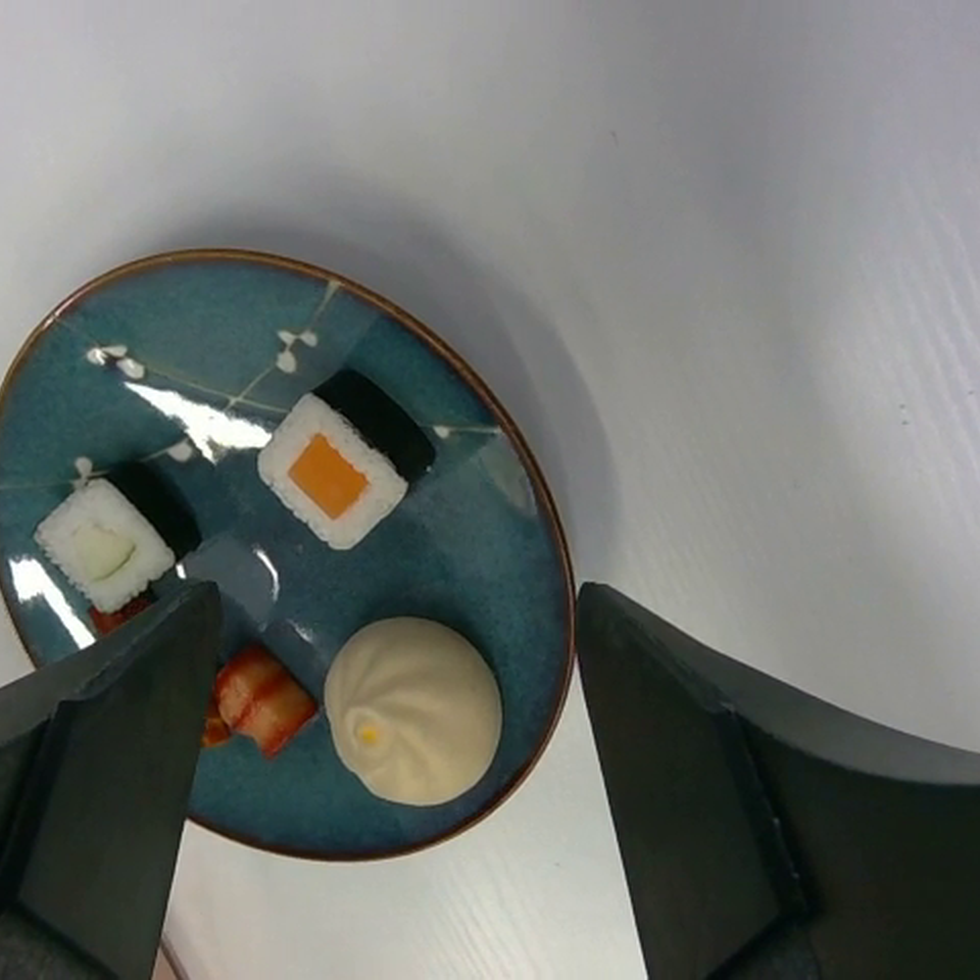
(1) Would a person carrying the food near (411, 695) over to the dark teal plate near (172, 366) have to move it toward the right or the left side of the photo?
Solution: left
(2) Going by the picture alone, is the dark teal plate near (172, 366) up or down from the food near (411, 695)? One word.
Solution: up
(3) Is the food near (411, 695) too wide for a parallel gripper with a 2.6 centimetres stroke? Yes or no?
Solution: yes
